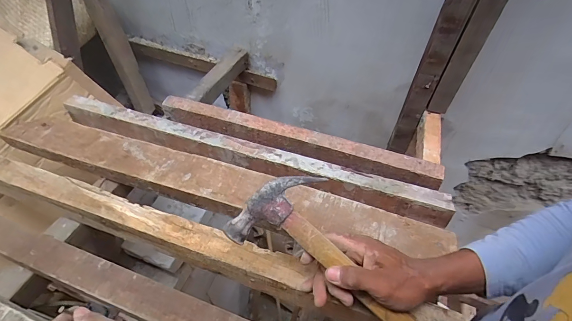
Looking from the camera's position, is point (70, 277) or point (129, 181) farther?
point (129, 181)

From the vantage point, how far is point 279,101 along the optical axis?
1.003 meters

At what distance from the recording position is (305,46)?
85.2 centimetres

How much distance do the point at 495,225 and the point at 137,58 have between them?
1324 mm

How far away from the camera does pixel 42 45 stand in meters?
0.816

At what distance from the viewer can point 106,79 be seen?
1.071 meters

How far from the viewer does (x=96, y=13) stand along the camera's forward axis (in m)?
0.895

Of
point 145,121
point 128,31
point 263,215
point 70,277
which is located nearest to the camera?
point 263,215

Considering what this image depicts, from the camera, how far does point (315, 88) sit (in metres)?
0.953

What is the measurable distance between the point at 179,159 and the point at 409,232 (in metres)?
0.404

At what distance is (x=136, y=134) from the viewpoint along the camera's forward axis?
660 mm

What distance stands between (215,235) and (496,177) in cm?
86.8

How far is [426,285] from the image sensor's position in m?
0.356

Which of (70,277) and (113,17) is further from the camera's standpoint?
(113,17)

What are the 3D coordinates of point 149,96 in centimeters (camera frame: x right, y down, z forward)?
(-48.6, -22.7, 114.9)

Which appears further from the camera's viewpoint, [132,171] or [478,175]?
[478,175]

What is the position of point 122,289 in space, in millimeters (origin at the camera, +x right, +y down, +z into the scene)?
(-209, 165, 418)

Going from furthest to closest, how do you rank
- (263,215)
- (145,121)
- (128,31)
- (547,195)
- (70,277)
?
1. (128,31)
2. (547,195)
3. (145,121)
4. (70,277)
5. (263,215)

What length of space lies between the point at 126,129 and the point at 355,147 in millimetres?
459

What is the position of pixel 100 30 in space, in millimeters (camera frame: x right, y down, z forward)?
(-533, -376, 932)

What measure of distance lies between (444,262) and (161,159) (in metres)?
0.471

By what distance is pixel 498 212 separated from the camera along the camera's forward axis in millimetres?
1019

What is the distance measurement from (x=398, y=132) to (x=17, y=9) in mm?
1044
